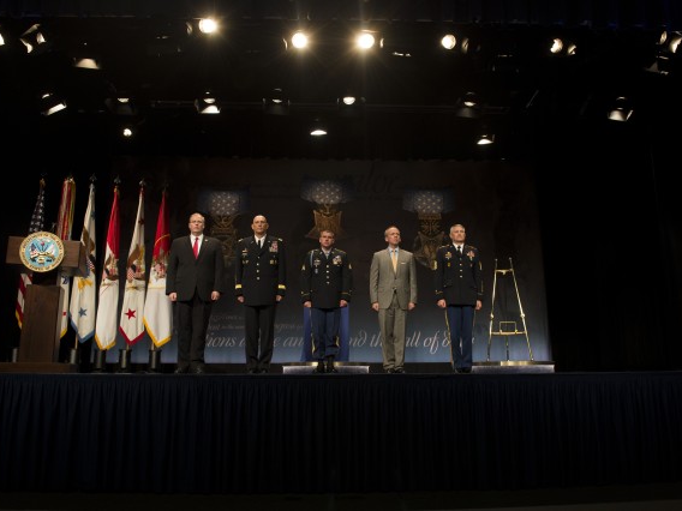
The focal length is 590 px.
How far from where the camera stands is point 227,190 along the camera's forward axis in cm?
866

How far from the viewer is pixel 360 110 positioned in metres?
7.30

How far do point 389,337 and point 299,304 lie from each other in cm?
306

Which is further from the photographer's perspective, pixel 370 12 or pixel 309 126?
pixel 309 126

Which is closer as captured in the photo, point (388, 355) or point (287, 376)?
point (287, 376)

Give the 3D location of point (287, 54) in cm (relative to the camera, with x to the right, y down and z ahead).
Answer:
(-58, -220, 646)

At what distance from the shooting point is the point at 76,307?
22.9 ft

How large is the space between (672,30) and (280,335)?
580 centimetres

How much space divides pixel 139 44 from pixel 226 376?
13.5 ft

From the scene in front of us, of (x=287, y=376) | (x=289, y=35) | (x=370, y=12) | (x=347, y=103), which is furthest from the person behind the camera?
(x=347, y=103)

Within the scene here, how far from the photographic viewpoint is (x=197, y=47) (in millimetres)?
6345

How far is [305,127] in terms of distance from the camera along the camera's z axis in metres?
7.99

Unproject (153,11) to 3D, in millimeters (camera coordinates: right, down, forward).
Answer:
(-1531, -1992, 4825)

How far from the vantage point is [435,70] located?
271 inches

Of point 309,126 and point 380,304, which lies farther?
point 309,126

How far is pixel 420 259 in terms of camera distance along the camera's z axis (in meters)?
8.53

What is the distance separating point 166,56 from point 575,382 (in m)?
5.15

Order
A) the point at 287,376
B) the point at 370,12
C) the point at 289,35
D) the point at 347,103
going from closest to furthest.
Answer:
1. the point at 287,376
2. the point at 370,12
3. the point at 289,35
4. the point at 347,103

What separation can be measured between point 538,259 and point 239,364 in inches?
179

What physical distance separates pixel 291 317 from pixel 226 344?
0.98m

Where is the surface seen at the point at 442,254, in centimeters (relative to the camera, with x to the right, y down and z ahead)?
(96, -1, 556)

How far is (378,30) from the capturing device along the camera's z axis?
5954mm

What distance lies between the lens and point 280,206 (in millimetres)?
8619
